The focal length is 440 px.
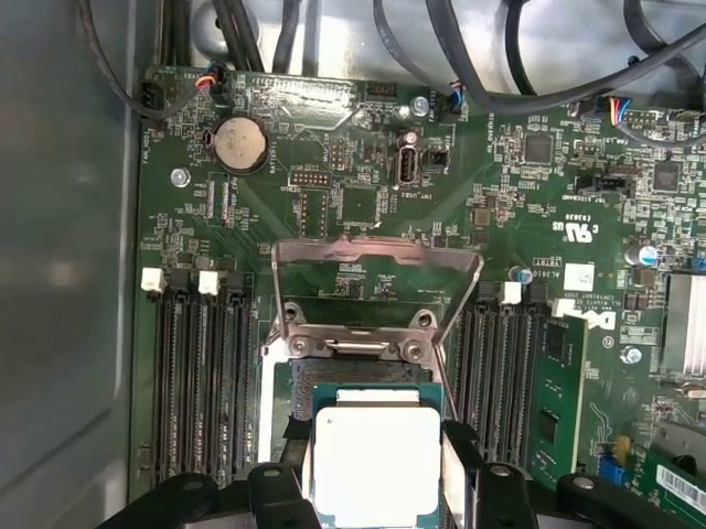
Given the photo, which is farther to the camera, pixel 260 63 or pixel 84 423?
pixel 260 63

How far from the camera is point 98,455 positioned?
159mm

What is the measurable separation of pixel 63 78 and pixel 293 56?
0.314 feet

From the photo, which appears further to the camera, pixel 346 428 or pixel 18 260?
pixel 346 428

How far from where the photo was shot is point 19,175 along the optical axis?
4.28 inches

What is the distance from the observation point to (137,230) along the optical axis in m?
0.175

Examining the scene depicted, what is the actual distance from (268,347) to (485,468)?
9.7cm

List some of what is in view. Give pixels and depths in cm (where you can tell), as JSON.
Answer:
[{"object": "green memory stick", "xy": [555, 386], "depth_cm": 17.0}, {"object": "open socket", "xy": [351, 380]}, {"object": "cpu", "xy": [374, 463], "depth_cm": 14.8}]

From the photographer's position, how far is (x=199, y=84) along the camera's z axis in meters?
0.155

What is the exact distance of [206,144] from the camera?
0.168m

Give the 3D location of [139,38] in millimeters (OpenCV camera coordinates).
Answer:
(-82, -91, 168)

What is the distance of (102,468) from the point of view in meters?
0.163

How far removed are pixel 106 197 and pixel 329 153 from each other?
3.34 inches

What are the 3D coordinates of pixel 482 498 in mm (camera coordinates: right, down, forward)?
(29, 51, 97)

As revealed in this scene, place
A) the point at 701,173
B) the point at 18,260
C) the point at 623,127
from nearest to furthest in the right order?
the point at 18,260 < the point at 623,127 < the point at 701,173

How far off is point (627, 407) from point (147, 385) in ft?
0.678

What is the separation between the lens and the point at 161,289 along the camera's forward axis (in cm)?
16.2

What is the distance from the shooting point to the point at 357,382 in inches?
6.16
